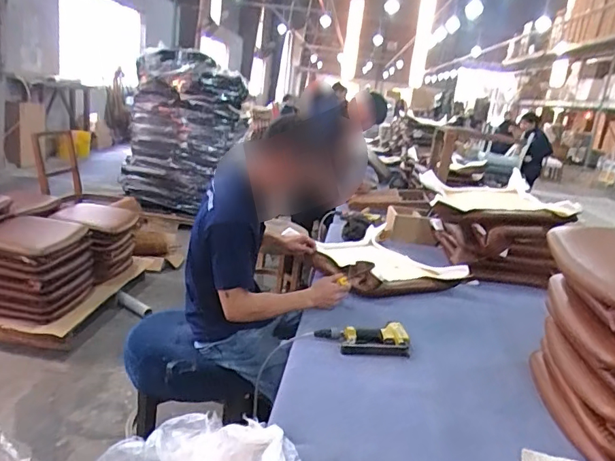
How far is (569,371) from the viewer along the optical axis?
1075 mm

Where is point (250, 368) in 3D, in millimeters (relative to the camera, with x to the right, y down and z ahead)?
(-175, 421, 1517)

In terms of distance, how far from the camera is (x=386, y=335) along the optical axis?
134.9cm

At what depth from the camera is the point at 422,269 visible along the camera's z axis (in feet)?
6.067

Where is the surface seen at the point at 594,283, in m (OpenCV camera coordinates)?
(0.578, 0.106, 1.002)

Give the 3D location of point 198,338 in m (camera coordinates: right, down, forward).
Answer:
(-0.347, 0.342, 1.582)

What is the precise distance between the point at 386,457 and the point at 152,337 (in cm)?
100.7

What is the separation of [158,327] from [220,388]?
1.127ft

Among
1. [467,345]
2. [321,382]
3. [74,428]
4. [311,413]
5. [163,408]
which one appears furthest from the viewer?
[74,428]

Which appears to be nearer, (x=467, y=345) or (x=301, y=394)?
(x=301, y=394)

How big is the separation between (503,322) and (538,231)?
428 mm

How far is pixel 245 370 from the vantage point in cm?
151.4

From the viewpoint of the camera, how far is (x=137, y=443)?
120.7 centimetres

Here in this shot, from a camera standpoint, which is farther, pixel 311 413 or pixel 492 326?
pixel 492 326

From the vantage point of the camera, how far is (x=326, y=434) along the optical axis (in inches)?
39.42

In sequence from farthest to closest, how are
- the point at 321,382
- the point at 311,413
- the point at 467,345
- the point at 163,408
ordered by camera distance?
the point at 163,408 > the point at 467,345 > the point at 321,382 > the point at 311,413

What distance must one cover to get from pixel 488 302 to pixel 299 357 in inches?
29.48

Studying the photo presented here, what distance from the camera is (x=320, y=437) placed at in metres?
0.991

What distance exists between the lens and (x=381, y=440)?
39.46 inches

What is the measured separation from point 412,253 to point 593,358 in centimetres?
144.3

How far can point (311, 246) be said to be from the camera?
1767 mm

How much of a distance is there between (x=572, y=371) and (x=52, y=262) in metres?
2.488

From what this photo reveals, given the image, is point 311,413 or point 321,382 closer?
point 311,413
